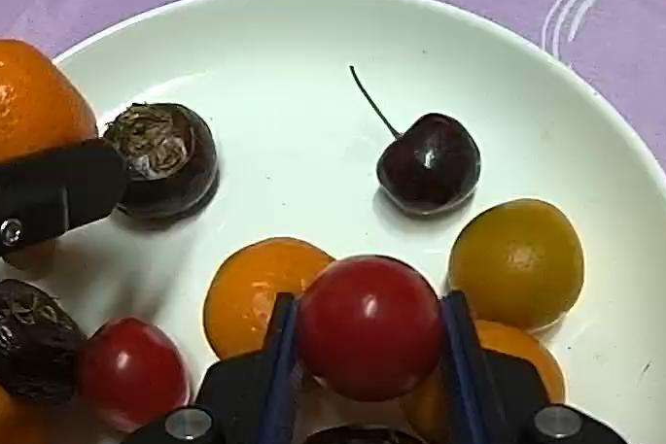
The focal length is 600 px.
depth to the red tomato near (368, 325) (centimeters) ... 9.9
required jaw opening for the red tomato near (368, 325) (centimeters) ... 2.6
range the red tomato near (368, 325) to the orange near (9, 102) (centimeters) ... 8.9
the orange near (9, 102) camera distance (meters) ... 0.111
